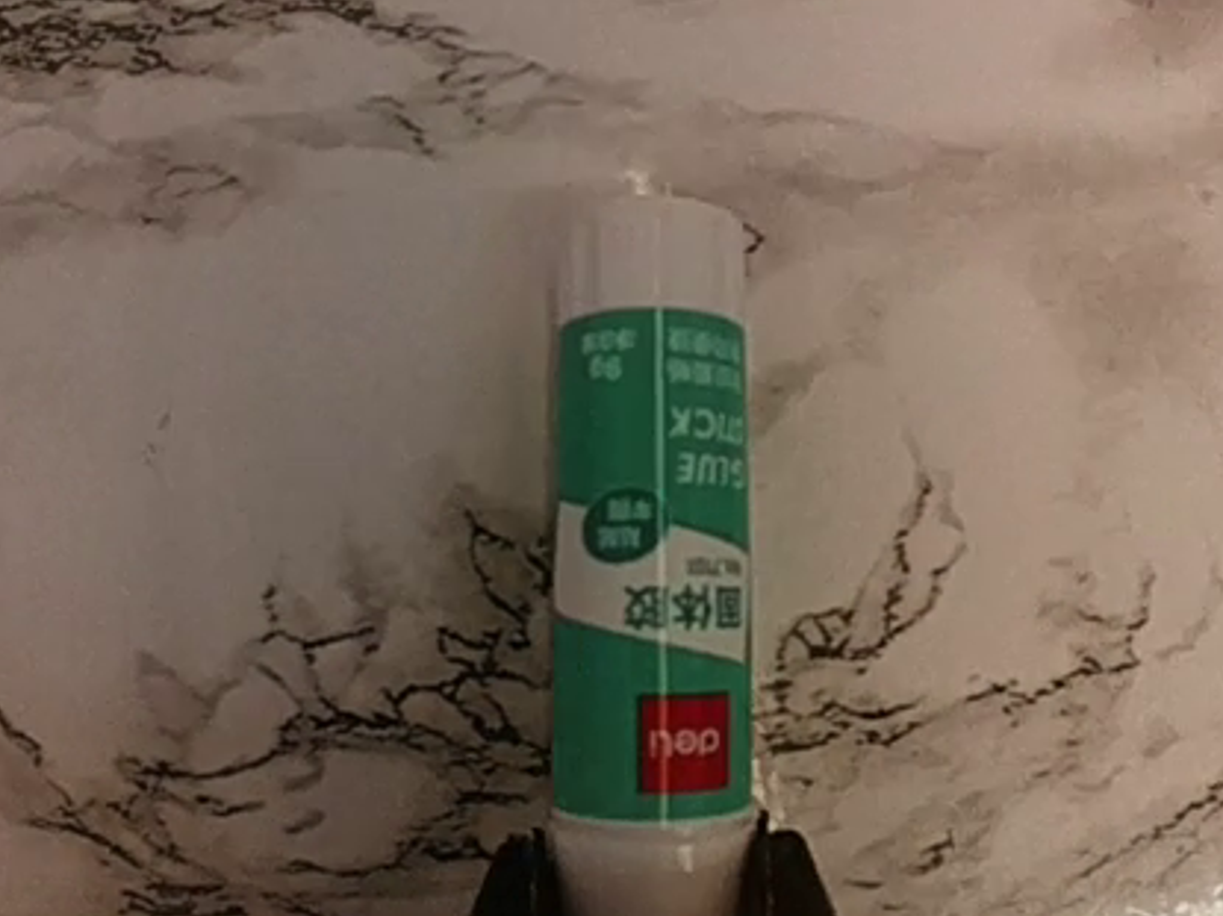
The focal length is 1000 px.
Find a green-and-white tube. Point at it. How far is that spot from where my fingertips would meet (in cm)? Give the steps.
Where the fingertips would meet: pixel (652, 886), depth ≈ 9.3 cm
Green-and-white tube: pixel (655, 590), depth ≈ 8.7 cm
Ahead = object depth - fingertip depth = 8.7 - 9.3 = -0.6 cm
Right of the fingertips ≈ 0.0 cm
Down from the fingertips ≈ -3.3 cm
Distance = sqrt(ahead^2 + right^2 + down^2) = sqrt((-0.6)^2 + 0.0^2 + (-3.3)^2) = 3.4 cm
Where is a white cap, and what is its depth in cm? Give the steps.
Location: (640, 251)
Edge pixels: (564, 257), (744, 257)
Size in pixels = 744 - 564 = 180 px
True size ≈ 1.9 cm
Depth = focal length * true size / size in pixels = 1000 * 1.9 / 180 = 10.6 cm
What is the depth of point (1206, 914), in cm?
9.8
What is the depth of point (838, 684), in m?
0.10
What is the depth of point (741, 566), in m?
0.09
